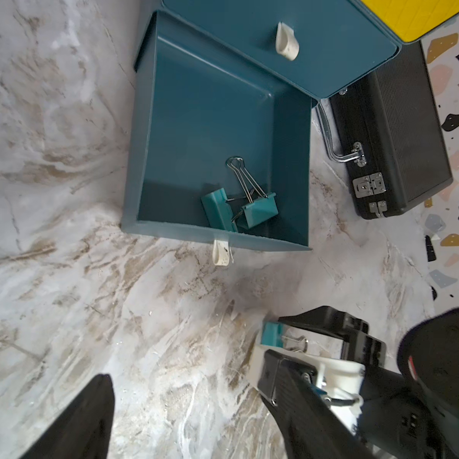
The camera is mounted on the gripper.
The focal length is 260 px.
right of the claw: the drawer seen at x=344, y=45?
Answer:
Yes
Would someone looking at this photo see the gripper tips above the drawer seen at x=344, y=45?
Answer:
No.
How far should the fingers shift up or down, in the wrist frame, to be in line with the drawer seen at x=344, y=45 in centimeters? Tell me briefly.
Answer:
Just 12.4 centimeters up.
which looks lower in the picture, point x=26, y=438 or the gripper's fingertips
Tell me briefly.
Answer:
In the picture, point x=26, y=438 appears lower than the gripper's fingertips.
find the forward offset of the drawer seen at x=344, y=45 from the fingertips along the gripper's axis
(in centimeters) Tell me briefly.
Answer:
Roughly 18.1 centimeters.
